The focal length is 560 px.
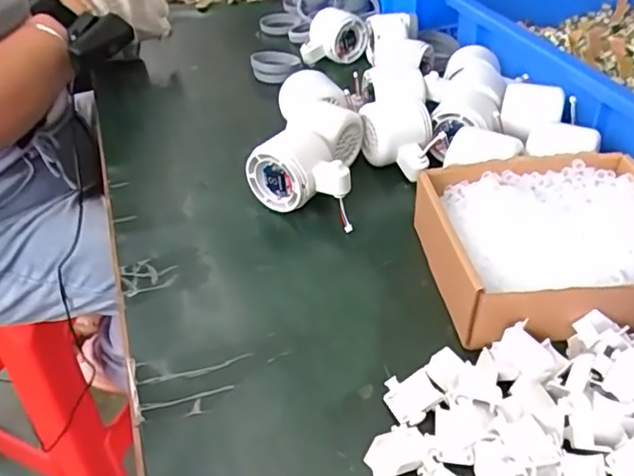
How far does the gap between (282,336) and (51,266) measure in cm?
42.4

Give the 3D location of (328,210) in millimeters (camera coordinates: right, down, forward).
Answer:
(9, -23, 461)

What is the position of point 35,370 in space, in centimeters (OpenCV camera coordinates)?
(-41.2, 19.4, 82.6)

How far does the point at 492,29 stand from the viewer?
0.63 meters

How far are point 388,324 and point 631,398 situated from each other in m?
0.14

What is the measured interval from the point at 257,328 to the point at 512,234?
0.605 feet

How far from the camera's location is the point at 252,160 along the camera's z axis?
451 millimetres

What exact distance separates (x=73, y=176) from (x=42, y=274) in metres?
0.14

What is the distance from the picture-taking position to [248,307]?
1.261ft

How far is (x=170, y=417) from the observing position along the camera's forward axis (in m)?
0.32

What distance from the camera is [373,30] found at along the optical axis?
67.1 cm

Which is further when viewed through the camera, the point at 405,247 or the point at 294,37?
the point at 294,37

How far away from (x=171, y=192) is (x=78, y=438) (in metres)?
0.66

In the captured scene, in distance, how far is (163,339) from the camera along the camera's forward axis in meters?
0.36

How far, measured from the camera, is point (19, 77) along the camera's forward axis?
20.70 inches

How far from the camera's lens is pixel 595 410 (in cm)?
30.2

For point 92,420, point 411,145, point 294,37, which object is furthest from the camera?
point 92,420

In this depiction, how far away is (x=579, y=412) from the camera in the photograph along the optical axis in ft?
1.00

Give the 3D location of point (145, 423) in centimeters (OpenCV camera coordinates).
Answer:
(-9.4, 10.2, 31.2)

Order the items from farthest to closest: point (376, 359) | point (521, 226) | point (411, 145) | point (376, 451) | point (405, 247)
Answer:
point (411, 145)
point (405, 247)
point (521, 226)
point (376, 359)
point (376, 451)

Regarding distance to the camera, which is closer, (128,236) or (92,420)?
(128,236)

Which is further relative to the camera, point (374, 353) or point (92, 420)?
point (92, 420)

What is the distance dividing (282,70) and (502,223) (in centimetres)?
37.2
